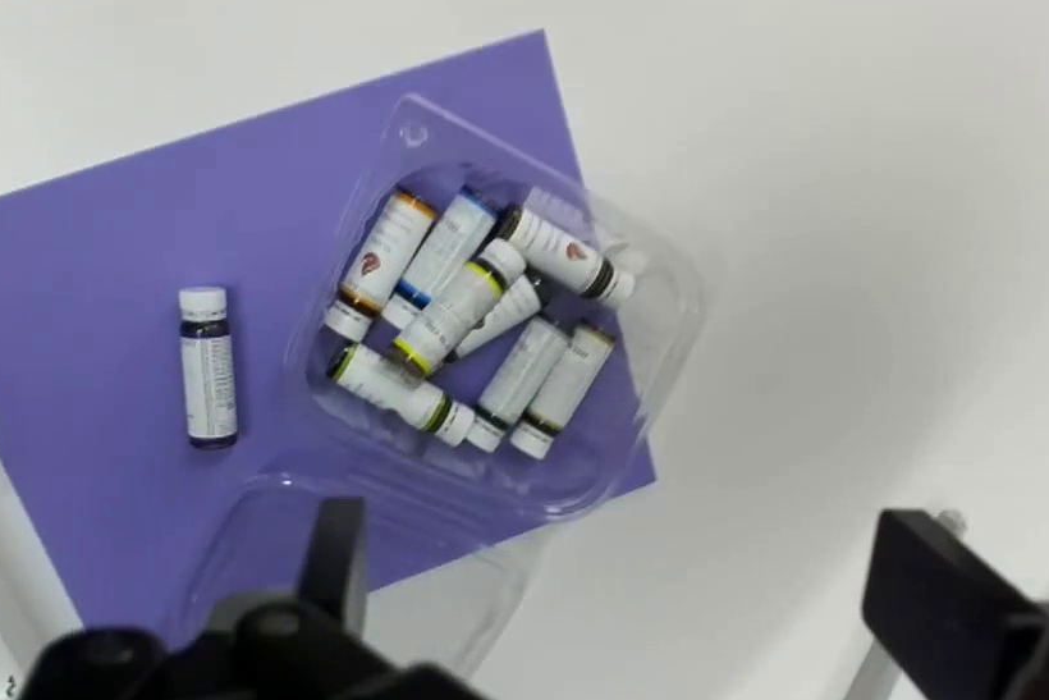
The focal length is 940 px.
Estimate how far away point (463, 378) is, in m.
0.50
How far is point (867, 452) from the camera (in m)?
0.59
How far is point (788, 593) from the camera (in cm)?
60.3
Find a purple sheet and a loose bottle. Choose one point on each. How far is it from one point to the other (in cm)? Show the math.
Purple sheet: pixel (69, 296), depth: about 45.0 cm
Loose bottle: pixel (207, 369), depth: about 45.0 cm
Offset in the image plane: about 7.5 cm
Depth offset = 45.0 - 45.0 = 0.0 cm
Total distance = sqrt(offset in the image plane^2 + depth offset^2) = sqrt(7.5^2 + 0.0^2) = 7.5 cm
